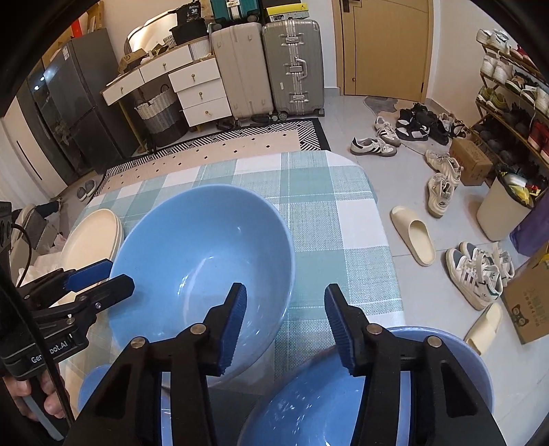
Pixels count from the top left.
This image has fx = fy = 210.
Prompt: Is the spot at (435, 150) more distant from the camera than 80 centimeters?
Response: yep

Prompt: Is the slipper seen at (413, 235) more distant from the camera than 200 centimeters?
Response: nope

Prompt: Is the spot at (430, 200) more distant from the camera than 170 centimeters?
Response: nope

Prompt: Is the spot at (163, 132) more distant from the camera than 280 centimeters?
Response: nope

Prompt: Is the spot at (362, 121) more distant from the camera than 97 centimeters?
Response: yep

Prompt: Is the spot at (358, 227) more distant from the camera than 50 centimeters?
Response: nope

